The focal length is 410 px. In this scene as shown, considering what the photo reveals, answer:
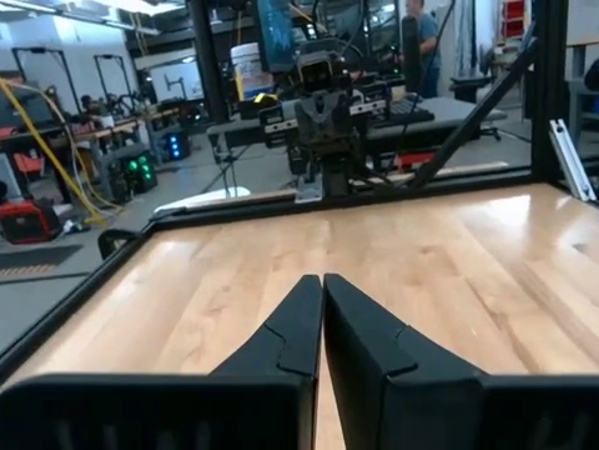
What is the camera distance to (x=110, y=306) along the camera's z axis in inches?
20.70

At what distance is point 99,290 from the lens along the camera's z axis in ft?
1.893

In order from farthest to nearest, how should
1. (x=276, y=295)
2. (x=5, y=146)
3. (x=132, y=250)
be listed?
(x=5, y=146) → (x=132, y=250) → (x=276, y=295)

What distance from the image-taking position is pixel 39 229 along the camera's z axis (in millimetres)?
3768

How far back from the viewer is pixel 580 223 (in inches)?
21.69

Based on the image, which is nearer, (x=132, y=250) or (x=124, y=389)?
(x=124, y=389)

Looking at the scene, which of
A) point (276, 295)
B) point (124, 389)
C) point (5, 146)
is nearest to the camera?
point (124, 389)

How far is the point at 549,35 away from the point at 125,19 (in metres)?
5.305

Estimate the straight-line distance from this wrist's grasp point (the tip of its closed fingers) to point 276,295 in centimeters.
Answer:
38.8

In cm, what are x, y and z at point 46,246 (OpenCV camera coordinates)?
(-235.8, 20.4, 365.7)

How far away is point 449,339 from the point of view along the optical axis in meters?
0.367

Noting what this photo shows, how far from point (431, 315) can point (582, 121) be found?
375.3 cm

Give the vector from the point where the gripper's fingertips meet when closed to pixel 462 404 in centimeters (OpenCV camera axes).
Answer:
(0.9, -0.3, -7.1)

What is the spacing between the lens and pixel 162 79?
193.26 inches

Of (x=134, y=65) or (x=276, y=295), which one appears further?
(x=134, y=65)

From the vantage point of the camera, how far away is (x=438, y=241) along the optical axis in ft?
1.847

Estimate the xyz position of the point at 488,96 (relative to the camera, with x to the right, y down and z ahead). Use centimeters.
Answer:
(31.7, -21.5, 68.9)

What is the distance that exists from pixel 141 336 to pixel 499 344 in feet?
1.192

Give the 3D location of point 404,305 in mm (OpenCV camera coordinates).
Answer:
(111, 85, 430)

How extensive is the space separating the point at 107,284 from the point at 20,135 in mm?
4406

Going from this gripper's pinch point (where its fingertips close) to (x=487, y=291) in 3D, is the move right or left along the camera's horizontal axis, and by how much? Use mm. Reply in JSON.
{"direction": "right", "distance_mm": 191}

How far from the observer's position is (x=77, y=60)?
15.550 feet

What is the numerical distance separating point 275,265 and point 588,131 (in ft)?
12.582

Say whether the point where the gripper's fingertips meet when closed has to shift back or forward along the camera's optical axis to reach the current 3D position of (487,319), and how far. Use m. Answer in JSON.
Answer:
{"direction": "forward", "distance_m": 0.277}

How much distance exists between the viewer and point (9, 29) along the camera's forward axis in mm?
4383

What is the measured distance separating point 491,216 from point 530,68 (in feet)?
0.901

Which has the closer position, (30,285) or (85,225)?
(30,285)
